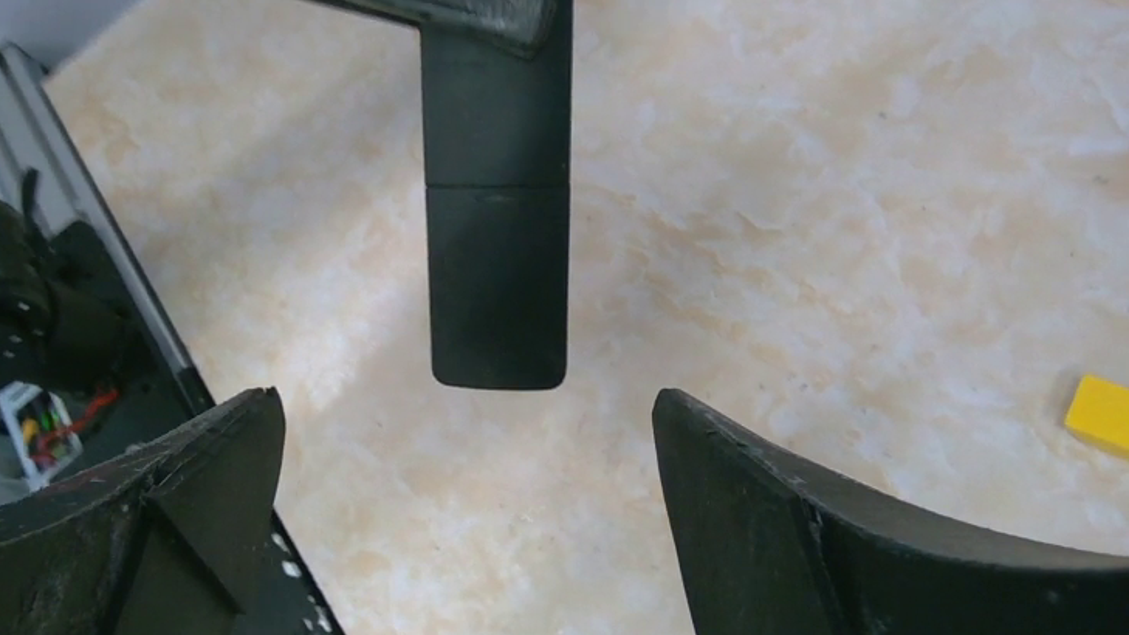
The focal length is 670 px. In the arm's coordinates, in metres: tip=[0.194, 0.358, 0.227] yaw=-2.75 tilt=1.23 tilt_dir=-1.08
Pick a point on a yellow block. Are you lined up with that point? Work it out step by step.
Yellow block: pixel (1103, 408)
Where the gripper would land if it went straight down: (573, 487)
Error right in the picture ≈ 0.230 m
Error up in the picture ≈ 0.027 m
Picture right, in the arm's axes = (cos(yaw), sin(yaw)) = (cos(-2.75), sin(-2.75)) = (-0.924, -0.382)
Picture up, in the arm's axes = (-sin(yaw), cos(yaw)) = (0.382, -0.924)
Move = error right · picture right + error up · picture up = 0.230 · (-0.924, -0.382) + 0.027 · (0.382, -0.924) = (-0.202, -0.113) m
New position = tip + move = (0.194, 0.358) + (-0.202, -0.113) = (-0.008, 0.245) m
Length of the move = √((-0.202)² + (-0.113)²) = 0.231 m
Lined up (within 0.02 m)? 0.231 ≥ 0.02, so no
